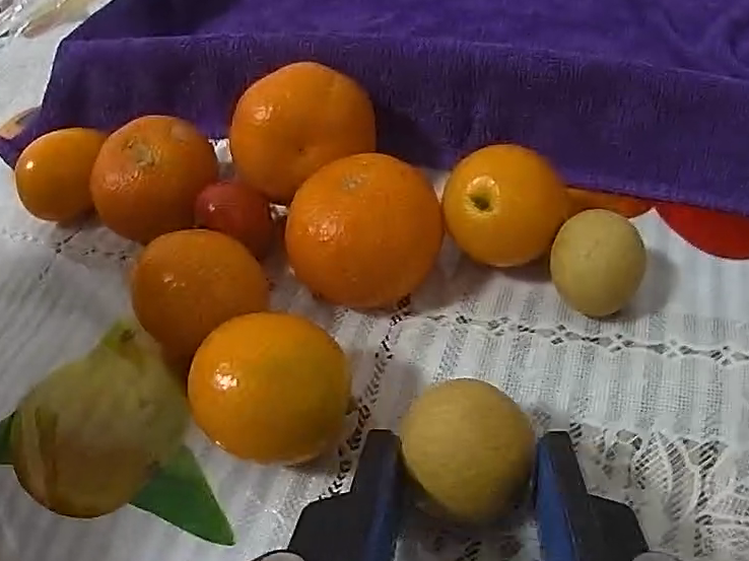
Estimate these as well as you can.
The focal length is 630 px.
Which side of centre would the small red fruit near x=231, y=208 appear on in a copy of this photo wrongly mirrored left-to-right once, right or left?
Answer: right
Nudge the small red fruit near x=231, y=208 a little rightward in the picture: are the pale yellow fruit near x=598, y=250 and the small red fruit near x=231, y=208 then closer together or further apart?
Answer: closer together
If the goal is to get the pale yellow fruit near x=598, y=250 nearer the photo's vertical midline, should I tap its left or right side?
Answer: right
